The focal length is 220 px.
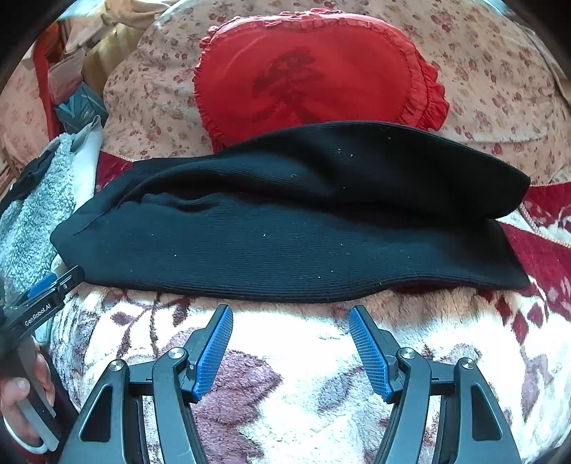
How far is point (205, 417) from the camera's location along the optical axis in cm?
10.9

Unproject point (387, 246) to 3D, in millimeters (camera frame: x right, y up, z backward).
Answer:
(78, 5, -158)

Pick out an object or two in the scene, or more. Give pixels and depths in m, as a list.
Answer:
- red heart-shaped cushion (306, 74): 0.228 m
- blanket (303, 392): 0.117 m

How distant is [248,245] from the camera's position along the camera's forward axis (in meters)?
0.182

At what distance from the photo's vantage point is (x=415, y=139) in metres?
0.146

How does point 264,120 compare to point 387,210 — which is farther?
point 264,120

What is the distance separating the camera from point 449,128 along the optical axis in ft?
0.894

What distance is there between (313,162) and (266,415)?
8.36 inches

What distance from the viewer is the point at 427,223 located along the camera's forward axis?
0.171 m

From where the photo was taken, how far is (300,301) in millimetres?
150

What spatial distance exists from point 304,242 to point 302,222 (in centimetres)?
2.4

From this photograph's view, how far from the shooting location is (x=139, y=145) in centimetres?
43.7

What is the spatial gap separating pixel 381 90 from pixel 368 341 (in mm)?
313

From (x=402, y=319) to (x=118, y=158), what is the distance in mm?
586

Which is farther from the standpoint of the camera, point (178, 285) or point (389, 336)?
point (178, 285)

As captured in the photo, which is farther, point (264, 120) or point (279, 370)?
point (264, 120)

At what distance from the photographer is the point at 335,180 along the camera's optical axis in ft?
0.616

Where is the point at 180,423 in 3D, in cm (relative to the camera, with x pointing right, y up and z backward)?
(-3.0, -4.8, -4.3)
